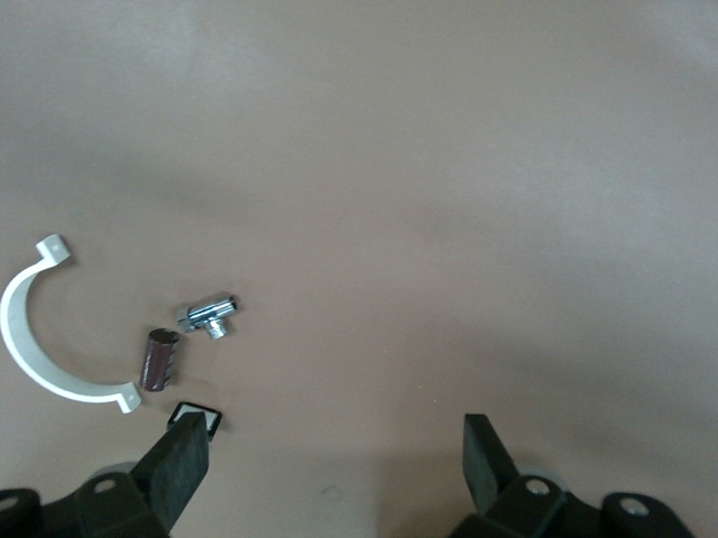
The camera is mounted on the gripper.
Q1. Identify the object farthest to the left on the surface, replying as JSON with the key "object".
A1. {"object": "white curved C-shaped piece"}

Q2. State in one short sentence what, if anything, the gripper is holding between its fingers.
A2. The gripper is holding nothing between its open fingers.

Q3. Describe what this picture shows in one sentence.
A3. Two black gripper fingers reach in from the bottom edge over a plain beige-grey surface, with a few small objects lying at the left, including a white curved piece, a dark brown cylinder and a shiny metal fitting.

Q4. Next, the distance between the white curved clip at (34, 348) and pixel (33, 355).
A4. About 0.9 centimetres

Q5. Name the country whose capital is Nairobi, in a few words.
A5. Kenya

